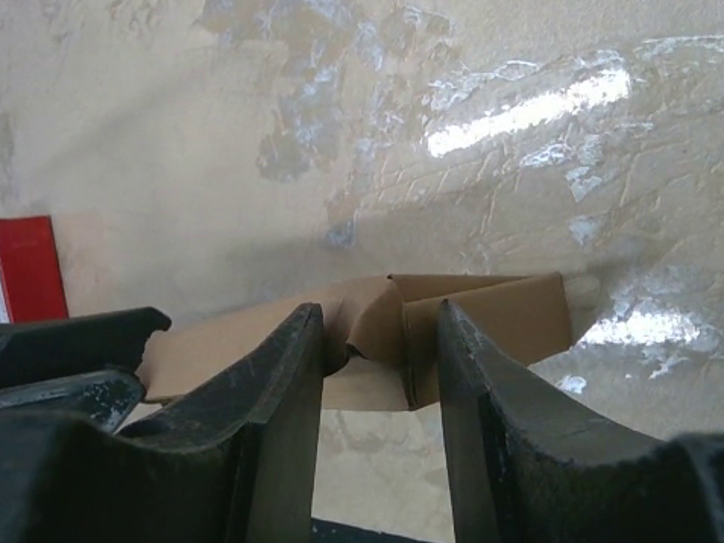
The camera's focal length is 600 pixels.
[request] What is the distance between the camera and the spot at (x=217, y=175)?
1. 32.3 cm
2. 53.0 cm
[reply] 1
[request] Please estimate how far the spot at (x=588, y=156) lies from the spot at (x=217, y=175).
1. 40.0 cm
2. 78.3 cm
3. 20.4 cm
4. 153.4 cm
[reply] 3
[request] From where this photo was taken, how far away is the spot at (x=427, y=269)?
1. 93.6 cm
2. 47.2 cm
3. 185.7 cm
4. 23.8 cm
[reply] 4
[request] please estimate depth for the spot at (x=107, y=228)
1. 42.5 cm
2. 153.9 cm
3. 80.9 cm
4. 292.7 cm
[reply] 1
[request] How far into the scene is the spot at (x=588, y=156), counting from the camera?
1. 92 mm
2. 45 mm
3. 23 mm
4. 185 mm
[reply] 4
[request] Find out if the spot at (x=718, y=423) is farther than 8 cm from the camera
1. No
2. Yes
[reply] 2
